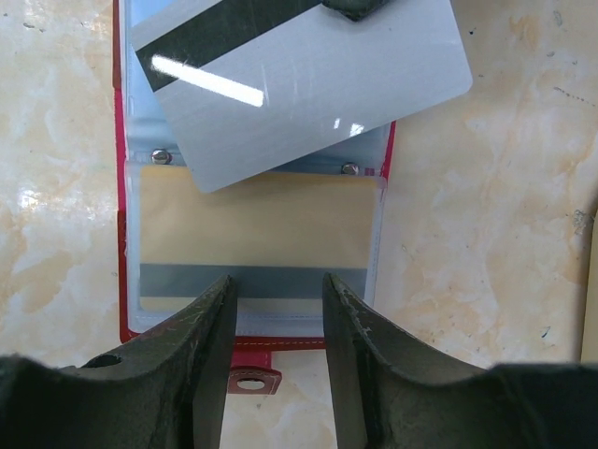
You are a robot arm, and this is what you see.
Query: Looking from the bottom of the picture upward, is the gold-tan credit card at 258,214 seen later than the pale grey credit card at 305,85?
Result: No.
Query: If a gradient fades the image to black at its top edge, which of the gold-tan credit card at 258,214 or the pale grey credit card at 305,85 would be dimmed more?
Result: The pale grey credit card.
